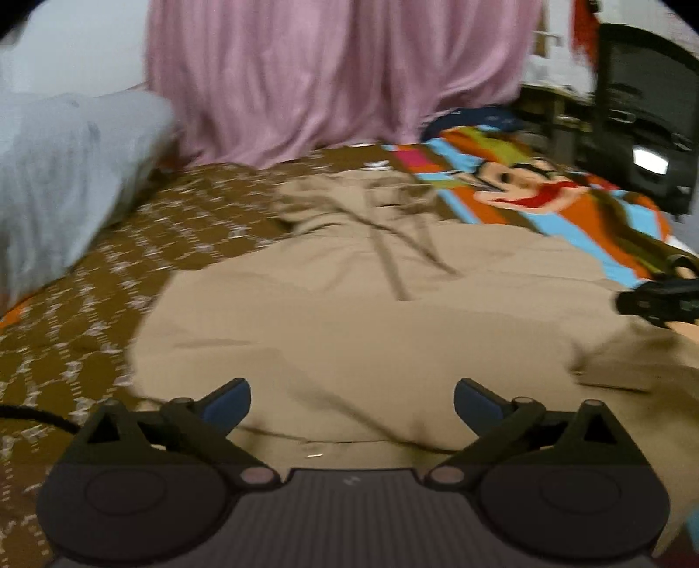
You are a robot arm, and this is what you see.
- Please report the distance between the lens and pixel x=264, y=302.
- 33.2 cm.
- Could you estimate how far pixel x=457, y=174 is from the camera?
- 79.6 cm.
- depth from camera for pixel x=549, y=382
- 23.8 cm.
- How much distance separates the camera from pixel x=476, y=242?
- 44.5 cm.
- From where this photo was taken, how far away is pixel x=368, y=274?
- 38.0 cm.
